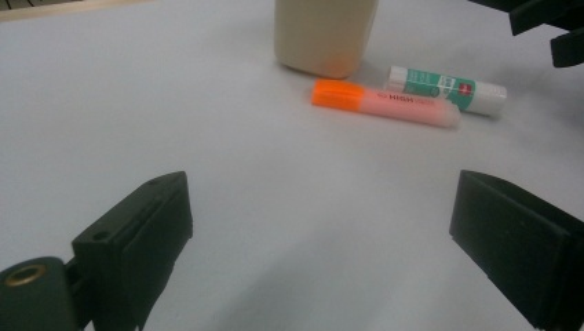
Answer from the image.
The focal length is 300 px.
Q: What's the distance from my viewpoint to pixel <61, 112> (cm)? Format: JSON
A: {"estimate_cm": 21.6}
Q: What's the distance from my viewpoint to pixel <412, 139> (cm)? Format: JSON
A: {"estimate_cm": 22.9}
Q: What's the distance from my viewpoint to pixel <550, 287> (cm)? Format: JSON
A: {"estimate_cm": 6.3}
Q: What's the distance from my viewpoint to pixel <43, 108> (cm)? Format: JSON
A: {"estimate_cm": 21.8}
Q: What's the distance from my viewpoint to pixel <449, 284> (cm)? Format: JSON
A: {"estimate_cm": 15.1}
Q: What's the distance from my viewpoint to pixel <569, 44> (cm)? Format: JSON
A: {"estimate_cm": 20.6}
